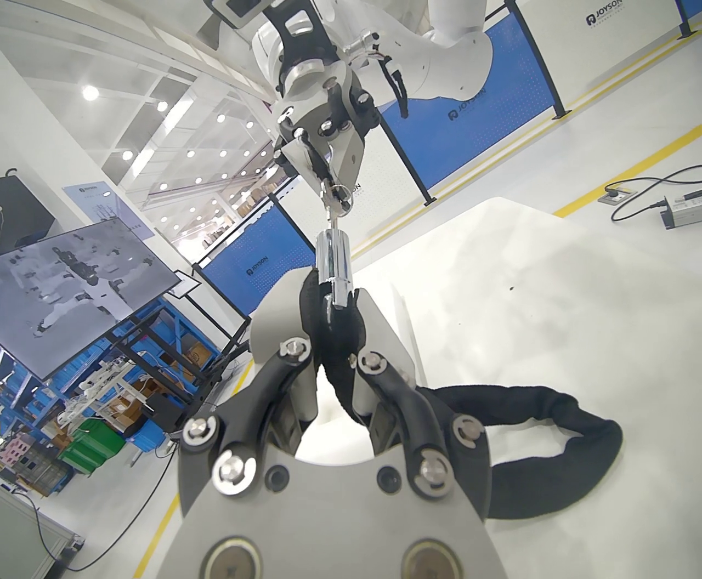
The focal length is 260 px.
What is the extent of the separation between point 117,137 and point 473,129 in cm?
481.4

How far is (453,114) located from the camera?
2.497 meters

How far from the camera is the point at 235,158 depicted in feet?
17.519

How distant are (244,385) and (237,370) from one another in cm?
44.6

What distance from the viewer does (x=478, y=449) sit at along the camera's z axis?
0.067 metres

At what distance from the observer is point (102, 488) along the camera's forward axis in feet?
8.045

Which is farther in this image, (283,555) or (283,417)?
(283,417)

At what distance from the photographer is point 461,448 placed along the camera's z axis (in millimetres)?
67

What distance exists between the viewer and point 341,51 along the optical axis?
222 millimetres

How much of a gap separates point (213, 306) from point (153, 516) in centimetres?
248.7

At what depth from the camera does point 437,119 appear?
2.539m

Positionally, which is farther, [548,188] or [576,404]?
[548,188]

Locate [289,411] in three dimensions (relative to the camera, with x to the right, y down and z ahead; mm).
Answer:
(-15, 38, 84)

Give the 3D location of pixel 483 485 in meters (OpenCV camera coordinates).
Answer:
(0.036, 0.046, 0.060)

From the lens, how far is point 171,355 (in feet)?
7.820

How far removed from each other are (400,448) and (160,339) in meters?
2.797

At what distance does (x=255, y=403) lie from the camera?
0.075 m

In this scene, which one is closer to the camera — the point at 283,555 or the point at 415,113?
the point at 283,555

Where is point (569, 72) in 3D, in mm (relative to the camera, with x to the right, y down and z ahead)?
(2229, -2126, 2244)

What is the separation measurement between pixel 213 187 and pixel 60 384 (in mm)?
4284

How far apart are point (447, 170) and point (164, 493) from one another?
375.4 centimetres

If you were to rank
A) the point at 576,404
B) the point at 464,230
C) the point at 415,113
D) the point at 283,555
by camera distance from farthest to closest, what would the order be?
the point at 415,113 > the point at 464,230 > the point at 576,404 > the point at 283,555

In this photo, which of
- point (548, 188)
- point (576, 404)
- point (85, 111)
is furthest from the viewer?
point (85, 111)
